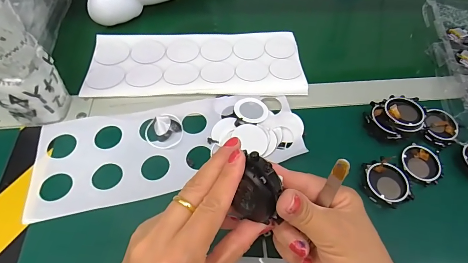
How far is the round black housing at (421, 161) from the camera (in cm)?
35.4
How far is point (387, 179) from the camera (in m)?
0.321
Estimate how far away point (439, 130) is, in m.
0.373
